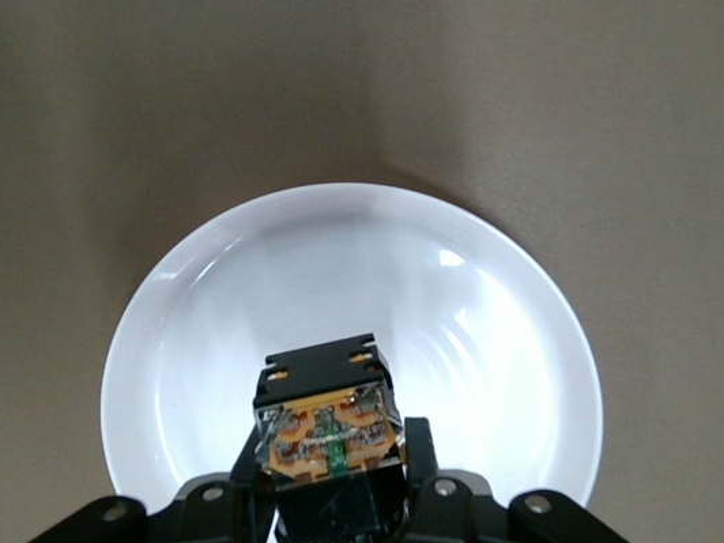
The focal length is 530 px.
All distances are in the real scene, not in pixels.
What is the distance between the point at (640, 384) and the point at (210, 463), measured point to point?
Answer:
6.9 inches
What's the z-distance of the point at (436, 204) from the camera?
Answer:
7.1 inches
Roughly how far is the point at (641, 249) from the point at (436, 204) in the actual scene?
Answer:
3.3 inches
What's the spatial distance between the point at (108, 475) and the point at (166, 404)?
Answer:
1.8 inches
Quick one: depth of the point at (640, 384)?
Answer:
8.1 inches
